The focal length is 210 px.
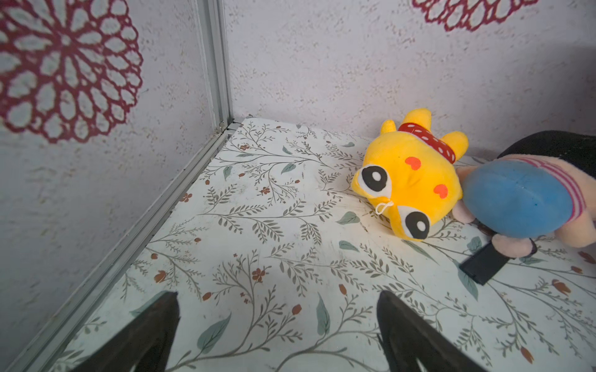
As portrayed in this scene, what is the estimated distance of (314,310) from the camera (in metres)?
0.191

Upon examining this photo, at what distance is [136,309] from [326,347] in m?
0.170

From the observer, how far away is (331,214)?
26.8 centimetres

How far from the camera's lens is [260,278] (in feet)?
0.681

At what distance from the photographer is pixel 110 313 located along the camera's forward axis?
18.6cm

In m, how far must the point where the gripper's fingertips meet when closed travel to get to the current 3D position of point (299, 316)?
0.111

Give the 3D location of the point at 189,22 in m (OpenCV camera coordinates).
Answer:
(-0.151, -0.233, 0.320)

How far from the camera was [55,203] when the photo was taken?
19.5 centimetres

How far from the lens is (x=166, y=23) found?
284mm

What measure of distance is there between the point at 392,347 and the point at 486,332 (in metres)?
0.180

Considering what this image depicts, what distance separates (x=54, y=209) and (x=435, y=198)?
371 mm

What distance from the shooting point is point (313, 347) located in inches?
6.76

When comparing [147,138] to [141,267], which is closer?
[141,267]

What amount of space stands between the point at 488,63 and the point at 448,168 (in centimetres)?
23.3

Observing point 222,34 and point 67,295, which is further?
point 222,34

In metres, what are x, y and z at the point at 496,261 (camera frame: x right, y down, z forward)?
(0.231, 0.080, 0.229)

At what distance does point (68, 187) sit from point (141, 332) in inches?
8.71

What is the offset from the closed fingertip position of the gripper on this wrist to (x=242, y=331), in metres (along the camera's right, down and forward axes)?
(-0.038, 0.067, 0.081)

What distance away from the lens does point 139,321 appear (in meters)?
0.070

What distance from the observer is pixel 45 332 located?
187mm

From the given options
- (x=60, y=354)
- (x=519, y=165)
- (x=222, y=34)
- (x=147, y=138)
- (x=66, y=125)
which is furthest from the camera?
(x=222, y=34)

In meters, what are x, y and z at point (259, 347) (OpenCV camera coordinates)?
(-0.023, 0.125, 0.170)

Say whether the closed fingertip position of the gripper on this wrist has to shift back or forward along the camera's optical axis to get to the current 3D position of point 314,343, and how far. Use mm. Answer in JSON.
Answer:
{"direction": "forward", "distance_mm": 79}

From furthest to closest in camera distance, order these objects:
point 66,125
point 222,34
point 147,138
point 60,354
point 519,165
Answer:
point 222,34
point 147,138
point 519,165
point 66,125
point 60,354

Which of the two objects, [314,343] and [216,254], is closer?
[314,343]

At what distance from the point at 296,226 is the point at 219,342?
12.9 cm

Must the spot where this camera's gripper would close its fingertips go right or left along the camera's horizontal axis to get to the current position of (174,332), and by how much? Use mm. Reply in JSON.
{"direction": "left", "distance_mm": 48}
